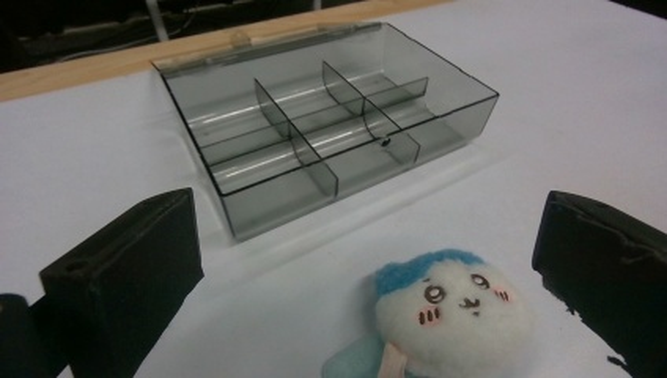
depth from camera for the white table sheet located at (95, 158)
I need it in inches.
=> 9.1 inches
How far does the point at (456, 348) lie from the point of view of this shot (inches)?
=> 5.0 inches
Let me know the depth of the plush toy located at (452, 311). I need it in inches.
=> 5.2 inches
